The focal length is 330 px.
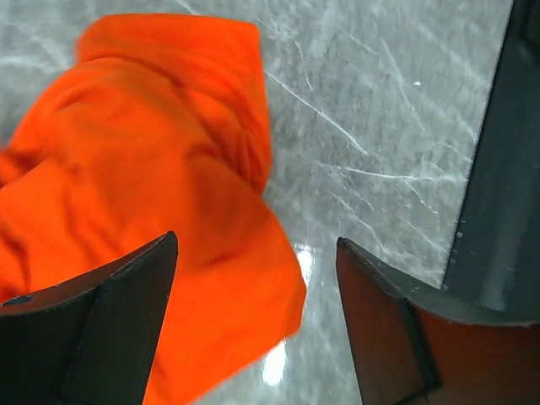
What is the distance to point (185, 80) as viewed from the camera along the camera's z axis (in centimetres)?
26.0

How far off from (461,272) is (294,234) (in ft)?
0.550

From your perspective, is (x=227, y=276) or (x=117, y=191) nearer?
(x=117, y=191)

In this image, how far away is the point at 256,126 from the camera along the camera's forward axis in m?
0.277

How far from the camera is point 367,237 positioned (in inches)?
12.01

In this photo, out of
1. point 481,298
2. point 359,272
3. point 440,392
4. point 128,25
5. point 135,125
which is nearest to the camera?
point 440,392

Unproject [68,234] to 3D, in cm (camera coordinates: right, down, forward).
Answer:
(-12.4, 1.9, 20.4)

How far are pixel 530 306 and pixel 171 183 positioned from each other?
13.97 inches

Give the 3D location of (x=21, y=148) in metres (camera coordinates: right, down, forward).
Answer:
(-0.181, -0.042, 0.239)

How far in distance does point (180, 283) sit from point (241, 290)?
1.90 inches

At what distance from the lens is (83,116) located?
0.642 ft

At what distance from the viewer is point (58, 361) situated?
67mm

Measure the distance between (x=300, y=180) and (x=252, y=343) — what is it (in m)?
0.146

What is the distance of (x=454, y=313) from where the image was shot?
6.8 cm

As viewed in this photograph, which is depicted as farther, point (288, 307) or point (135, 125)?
point (288, 307)

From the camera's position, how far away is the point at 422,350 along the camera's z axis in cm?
6.5

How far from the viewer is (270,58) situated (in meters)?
0.292
